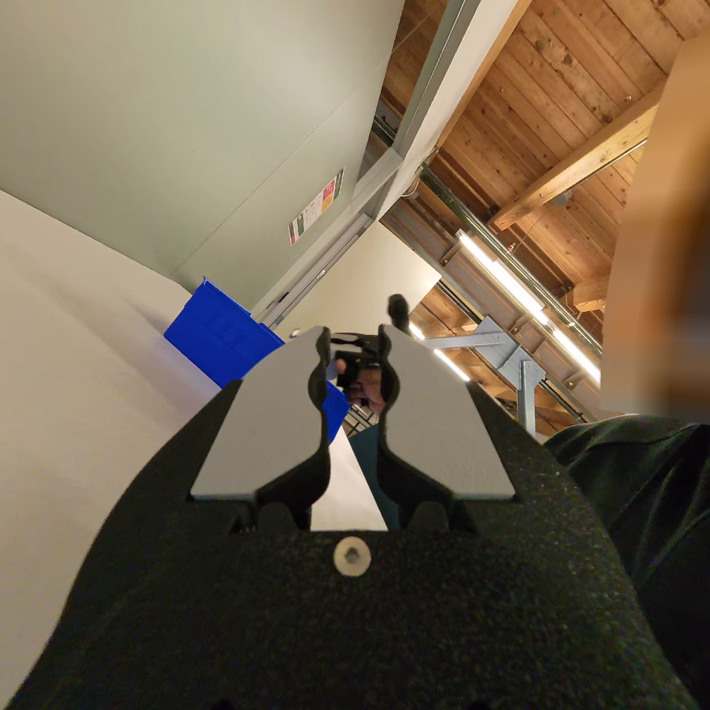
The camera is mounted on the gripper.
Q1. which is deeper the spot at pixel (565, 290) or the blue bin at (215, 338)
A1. spot at pixel (565, 290)

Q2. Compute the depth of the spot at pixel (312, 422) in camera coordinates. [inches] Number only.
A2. 3.1

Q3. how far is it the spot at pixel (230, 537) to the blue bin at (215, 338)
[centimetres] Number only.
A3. 40.6

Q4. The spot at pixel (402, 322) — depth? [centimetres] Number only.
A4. 44.7

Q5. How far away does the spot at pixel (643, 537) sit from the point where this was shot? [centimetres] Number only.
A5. 24.0

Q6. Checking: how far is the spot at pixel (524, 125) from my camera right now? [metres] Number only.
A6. 2.485

